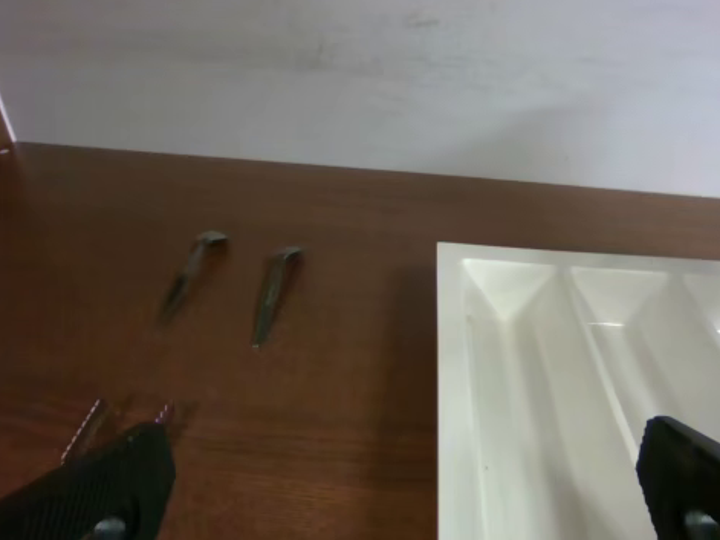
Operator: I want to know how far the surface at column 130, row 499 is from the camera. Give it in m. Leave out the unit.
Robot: 0.086
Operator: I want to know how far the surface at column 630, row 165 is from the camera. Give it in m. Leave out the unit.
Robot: 0.562
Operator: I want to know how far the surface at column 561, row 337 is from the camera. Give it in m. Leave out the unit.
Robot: 0.312
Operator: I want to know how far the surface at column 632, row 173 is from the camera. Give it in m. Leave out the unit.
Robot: 0.568
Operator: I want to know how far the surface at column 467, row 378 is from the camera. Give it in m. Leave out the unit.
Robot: 0.258
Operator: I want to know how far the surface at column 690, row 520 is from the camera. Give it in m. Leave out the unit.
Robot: 0.077
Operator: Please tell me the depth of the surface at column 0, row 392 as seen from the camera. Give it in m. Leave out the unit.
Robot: 0.325
